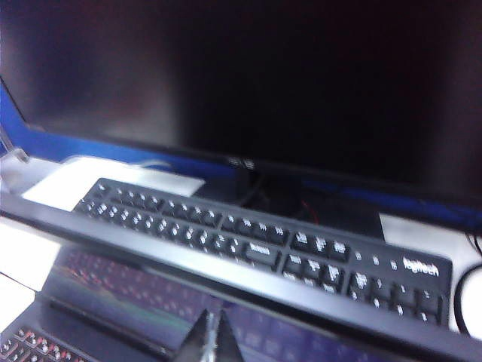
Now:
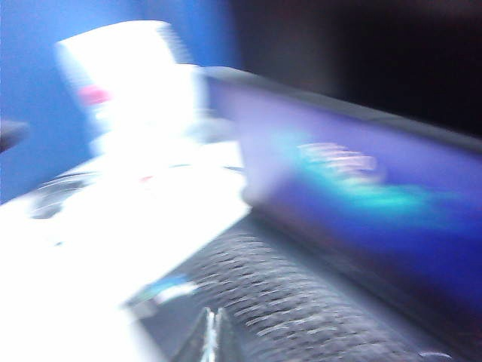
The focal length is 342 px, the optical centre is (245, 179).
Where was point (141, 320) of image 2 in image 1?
out of view
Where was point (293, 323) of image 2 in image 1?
out of view
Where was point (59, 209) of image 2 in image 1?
out of view
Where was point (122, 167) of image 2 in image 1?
out of view
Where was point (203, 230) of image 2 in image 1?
out of view
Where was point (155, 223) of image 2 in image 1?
out of view
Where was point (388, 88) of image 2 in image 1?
[184, 86]
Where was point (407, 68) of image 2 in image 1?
[196, 52]
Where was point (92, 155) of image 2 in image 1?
out of view
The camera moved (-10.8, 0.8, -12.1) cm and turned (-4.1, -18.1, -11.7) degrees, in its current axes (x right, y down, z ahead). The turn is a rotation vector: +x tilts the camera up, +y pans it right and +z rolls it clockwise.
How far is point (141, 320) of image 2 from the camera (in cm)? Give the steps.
Same point in image 1: out of view, so can't triangulate
Depth ~ 43.2 cm
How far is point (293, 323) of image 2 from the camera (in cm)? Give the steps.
Same point in image 1: out of view, so can't triangulate
Depth ~ 39.7 cm
